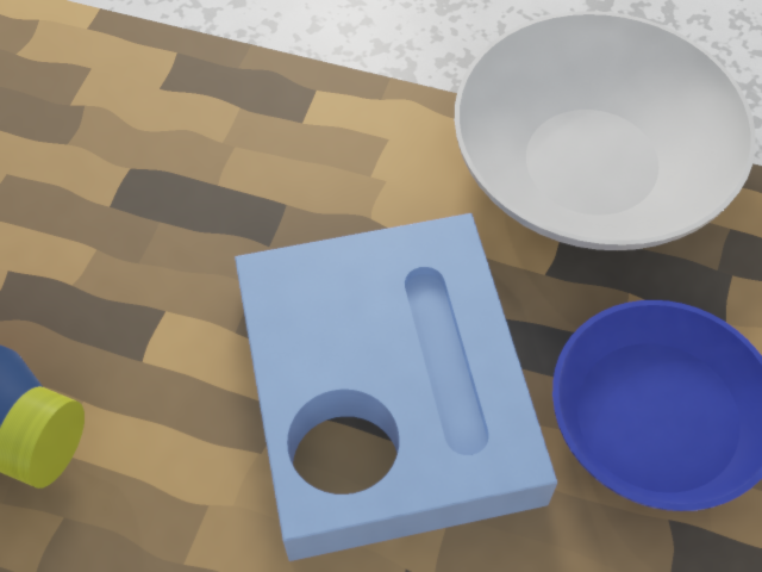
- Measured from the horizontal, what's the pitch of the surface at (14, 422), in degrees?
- 9 degrees
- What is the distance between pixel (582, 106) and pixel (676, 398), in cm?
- 13 centimetres
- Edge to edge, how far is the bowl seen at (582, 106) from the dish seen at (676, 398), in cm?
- 2 centimetres
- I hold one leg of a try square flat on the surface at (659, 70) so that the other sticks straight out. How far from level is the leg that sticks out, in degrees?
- 49 degrees
